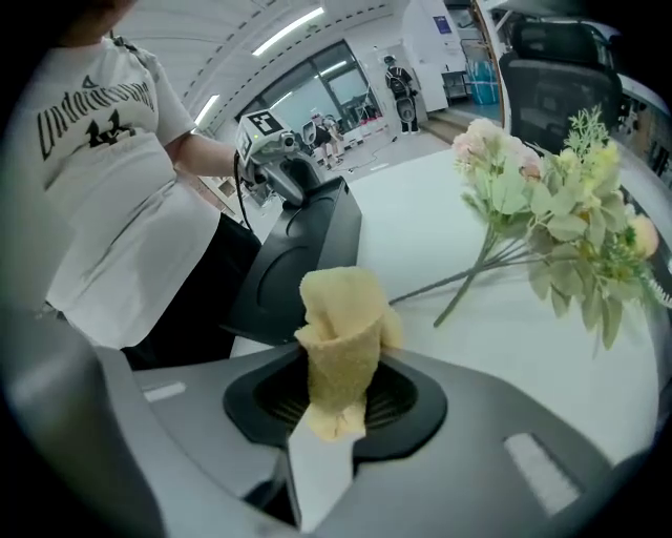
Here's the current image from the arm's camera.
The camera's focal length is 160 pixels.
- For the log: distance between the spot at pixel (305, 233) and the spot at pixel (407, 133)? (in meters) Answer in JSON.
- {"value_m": 3.87}
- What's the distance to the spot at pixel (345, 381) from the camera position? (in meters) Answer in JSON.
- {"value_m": 0.08}
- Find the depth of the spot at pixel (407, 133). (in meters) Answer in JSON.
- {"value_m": 2.58}
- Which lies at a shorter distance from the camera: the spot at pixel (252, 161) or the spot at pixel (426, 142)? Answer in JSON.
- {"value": "spot at pixel (252, 161)"}
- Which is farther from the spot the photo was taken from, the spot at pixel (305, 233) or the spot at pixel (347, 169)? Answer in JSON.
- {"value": "spot at pixel (347, 169)"}
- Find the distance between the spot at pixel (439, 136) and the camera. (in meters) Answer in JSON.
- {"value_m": 1.91}
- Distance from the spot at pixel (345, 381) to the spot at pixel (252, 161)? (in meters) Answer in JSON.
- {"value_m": 0.30}
